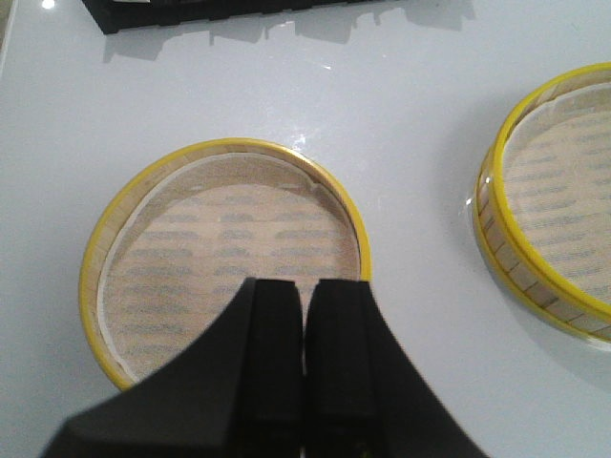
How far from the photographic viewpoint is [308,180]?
402mm

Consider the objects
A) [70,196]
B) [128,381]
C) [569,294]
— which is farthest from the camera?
[70,196]

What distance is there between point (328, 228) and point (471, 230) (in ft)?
0.403

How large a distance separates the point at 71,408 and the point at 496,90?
1.551 feet

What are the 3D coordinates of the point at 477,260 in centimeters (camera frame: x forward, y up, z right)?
(39.2, -4.4, 14.3)

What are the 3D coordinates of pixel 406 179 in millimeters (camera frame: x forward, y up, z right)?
(429, 26, 92)

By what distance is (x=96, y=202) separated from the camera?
1.497 ft

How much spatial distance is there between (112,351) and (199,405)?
0.325 m

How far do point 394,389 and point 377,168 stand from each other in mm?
371

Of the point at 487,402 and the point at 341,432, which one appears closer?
the point at 341,432

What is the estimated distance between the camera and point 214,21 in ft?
1.739

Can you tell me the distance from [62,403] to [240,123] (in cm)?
29.3

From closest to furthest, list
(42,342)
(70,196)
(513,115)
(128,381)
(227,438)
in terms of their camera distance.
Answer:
(227,438) → (128,381) → (513,115) → (42,342) → (70,196)

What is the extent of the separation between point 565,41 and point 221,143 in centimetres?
35.6

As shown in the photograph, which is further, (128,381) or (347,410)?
(128,381)

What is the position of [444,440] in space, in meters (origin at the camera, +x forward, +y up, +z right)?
(0.067, -0.033, 0.020)

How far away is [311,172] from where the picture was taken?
0.391 meters

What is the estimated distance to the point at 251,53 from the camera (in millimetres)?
506

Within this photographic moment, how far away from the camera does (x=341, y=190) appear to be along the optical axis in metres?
0.367

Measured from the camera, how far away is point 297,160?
391mm

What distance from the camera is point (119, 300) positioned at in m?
0.390

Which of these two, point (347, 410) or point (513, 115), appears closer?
point (347, 410)

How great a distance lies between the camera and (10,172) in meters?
0.477
